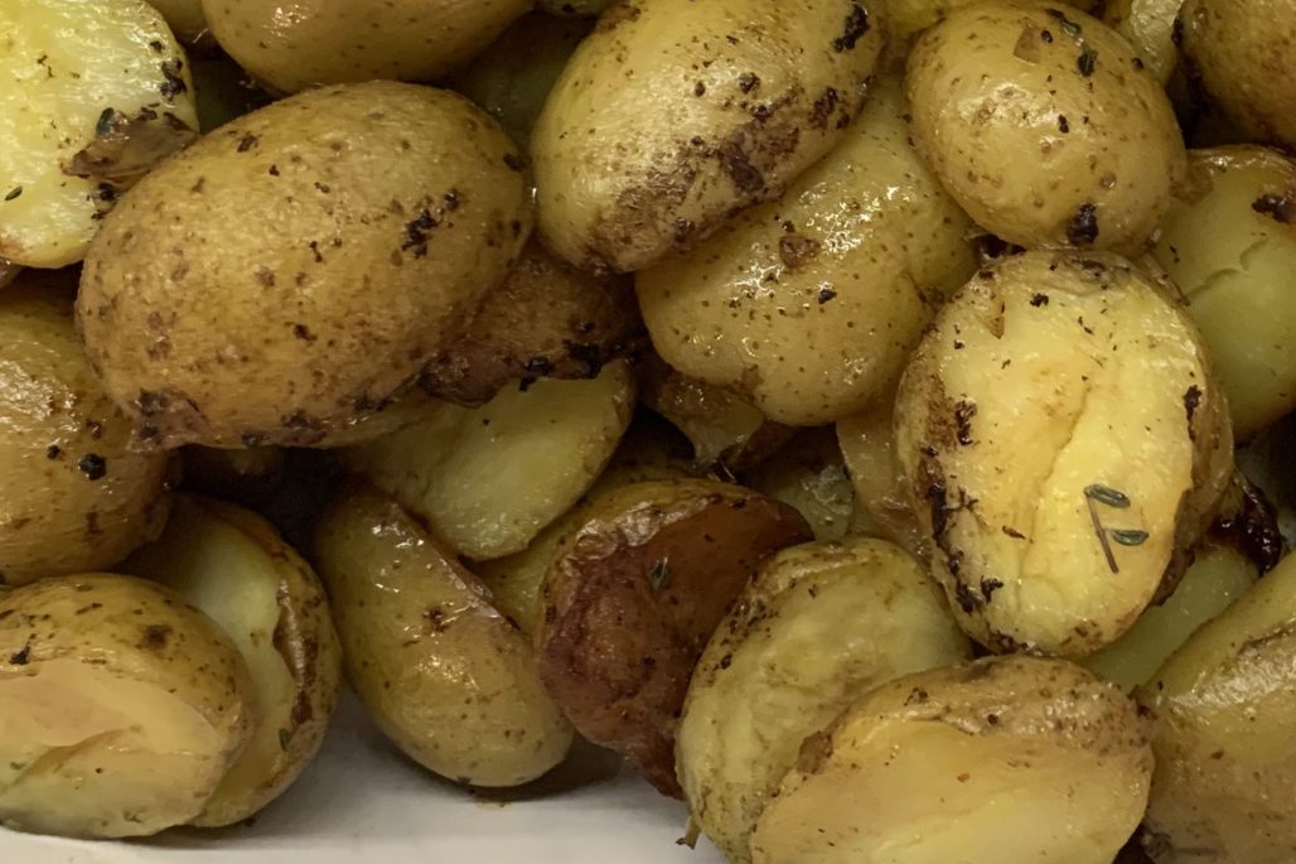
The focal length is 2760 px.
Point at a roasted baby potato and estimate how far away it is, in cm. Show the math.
Position in the image: (301, 266)
Edges: (105, 379), (514, 146)
Size in the image = sqrt((514 - 105)^2 + (379 - 146)^2) = 471 px
True size ≈ 5.3 cm
Distance from the camera = focal length * true size / size in the image = 2760 * 5.3 / 471 = 31.1 cm
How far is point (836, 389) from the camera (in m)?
0.335
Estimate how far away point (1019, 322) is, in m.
0.316
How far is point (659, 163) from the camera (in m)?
0.314
